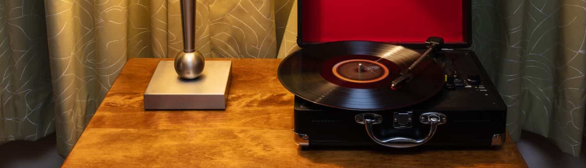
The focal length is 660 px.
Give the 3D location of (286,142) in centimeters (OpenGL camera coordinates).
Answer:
(-1, -9, -102)

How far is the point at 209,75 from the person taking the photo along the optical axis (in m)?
1.21

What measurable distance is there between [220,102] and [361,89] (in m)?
0.27

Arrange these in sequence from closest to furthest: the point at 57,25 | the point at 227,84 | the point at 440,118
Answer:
the point at 440,118, the point at 227,84, the point at 57,25

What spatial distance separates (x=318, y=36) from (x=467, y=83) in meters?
0.37

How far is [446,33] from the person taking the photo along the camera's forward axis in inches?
51.7

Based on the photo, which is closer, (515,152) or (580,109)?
(515,152)

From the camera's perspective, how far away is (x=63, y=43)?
56.2 inches

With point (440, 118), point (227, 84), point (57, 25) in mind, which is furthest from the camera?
point (57, 25)

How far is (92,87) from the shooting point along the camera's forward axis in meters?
1.59

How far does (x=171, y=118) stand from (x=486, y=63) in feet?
2.69

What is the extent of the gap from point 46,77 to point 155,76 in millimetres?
524

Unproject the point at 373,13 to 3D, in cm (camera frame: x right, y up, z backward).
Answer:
(16, 14, -132)

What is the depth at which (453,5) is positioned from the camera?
1.30 metres

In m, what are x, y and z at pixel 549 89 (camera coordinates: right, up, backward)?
(0.61, -0.01, -1.55)

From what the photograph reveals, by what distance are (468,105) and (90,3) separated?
901 millimetres

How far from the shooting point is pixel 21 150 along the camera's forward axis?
1663 millimetres

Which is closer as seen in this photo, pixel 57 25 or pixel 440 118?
pixel 440 118

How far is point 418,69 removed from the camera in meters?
1.07

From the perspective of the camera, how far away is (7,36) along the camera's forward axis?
151 cm

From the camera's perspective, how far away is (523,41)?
1518 mm

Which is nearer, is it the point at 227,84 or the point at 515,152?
the point at 515,152

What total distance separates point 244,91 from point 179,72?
13 centimetres
